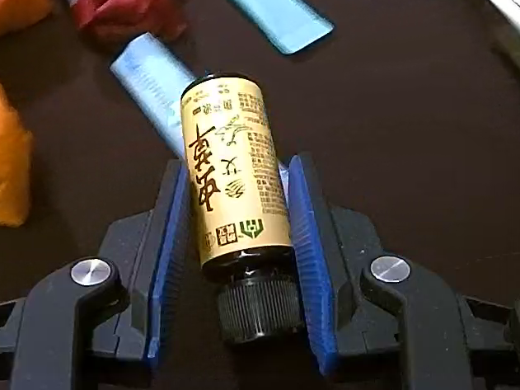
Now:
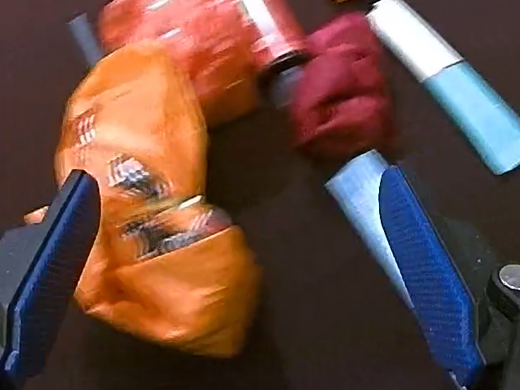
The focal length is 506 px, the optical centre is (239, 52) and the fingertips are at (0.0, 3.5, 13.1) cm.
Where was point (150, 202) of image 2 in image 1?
out of view
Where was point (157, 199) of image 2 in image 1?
out of view
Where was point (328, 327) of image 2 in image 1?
[107, 196]
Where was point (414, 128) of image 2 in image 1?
[201, 18]
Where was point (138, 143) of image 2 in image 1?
out of view
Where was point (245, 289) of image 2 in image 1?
[11, 145]
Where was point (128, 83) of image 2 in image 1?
out of view
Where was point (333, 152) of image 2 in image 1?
[112, 36]
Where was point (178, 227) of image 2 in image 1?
out of view
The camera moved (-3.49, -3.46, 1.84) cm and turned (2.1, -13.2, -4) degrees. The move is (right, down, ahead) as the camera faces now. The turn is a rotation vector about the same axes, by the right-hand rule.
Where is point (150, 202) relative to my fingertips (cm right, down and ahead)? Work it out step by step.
Same point in image 1: out of view, so can't triangulate
Depth by eye ≈ 12.8 cm
Right of the camera ≈ -2.4 cm
Down from the camera ≈ 4.0 cm
From the fingertips = (right, down, depth) - fingertips = (-2.4, 4.0, 12.8) - (0.0, 3.5, 13.1) = (-2.4, 0.5, -0.3) cm
Between the fingers? maybe
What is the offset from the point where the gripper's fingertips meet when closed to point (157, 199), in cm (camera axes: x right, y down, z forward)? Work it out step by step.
Same point in image 1: out of view, so can't triangulate
Depth by eye ≈ 12.8 cm
Right of the camera ≈ -2.2 cm
Down from the camera ≈ 3.9 cm
From the fingertips = (right, down, depth) - fingertips = (-2.2, 3.9, 12.8) - (0.0, 3.5, 13.1) = (-2.2, 0.4, -0.3) cm
Between the fingers? maybe
